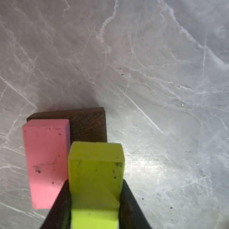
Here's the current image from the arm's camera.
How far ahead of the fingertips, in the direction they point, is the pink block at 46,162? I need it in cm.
0.9 cm.
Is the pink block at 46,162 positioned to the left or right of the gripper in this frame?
Left.
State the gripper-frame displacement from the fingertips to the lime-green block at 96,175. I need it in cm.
Right: 0.1 cm, up: 2.4 cm, back: 1.0 cm.
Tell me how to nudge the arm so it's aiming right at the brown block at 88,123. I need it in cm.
Left: 0.4 cm, up: 3.0 cm.
